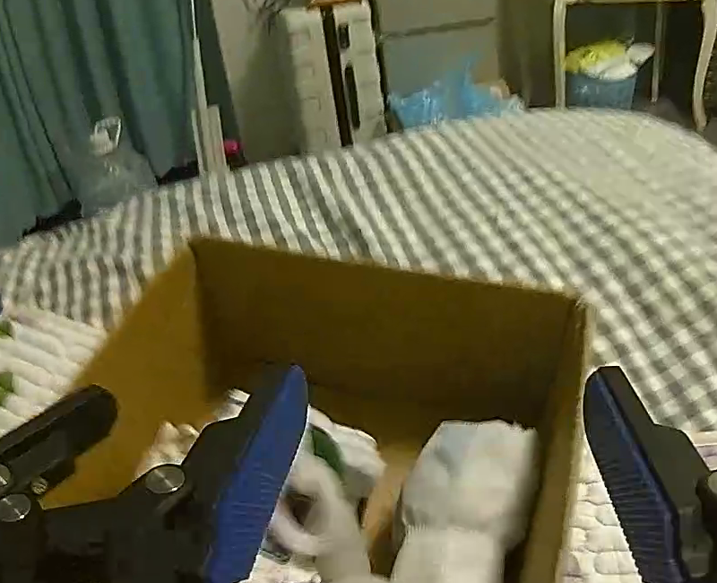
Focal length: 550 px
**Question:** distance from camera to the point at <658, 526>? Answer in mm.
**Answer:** 72 mm

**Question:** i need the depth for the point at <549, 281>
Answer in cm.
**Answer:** 37.4 cm

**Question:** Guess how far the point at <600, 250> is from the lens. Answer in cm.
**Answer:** 38.3 cm

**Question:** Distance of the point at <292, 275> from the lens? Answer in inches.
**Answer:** 11.3 in

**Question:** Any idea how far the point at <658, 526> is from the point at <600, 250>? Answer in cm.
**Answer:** 34.6 cm

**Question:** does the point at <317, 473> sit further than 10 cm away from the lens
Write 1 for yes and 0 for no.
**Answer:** 1

